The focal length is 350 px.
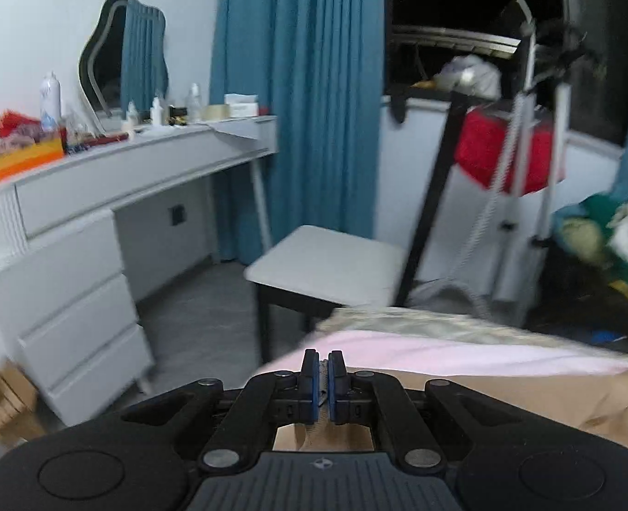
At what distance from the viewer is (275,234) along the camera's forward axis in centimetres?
174.8

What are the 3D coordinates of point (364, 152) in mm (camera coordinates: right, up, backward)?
(214, 449, -1436)

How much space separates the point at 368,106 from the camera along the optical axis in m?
1.36

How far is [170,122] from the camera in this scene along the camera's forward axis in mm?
1248

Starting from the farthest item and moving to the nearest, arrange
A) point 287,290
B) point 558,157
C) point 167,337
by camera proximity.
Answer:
point 167,337 > point 287,290 > point 558,157

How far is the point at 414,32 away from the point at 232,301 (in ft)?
5.61

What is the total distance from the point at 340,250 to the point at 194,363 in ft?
2.25

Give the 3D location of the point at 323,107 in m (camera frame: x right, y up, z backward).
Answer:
(0.041, 0.656, -1.431)

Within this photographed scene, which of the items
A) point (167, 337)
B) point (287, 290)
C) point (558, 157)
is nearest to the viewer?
point (558, 157)

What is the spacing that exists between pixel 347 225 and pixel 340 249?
511mm

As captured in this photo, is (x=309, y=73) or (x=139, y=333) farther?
(x=309, y=73)

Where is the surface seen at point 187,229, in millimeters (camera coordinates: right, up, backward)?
(-654, 138, -1701)

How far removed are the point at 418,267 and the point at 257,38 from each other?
139.8 cm

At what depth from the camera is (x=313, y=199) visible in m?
1.61

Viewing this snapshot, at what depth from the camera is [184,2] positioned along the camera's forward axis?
4.015 feet

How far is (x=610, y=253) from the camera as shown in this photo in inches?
29.69

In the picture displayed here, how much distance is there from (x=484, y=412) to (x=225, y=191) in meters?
1.81

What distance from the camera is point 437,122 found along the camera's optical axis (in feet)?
4.33

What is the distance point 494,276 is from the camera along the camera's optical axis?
100.8cm

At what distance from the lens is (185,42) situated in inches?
52.91

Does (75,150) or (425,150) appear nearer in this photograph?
(75,150)

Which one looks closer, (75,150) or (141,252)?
(75,150)

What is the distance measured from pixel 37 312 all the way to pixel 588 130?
1967 mm
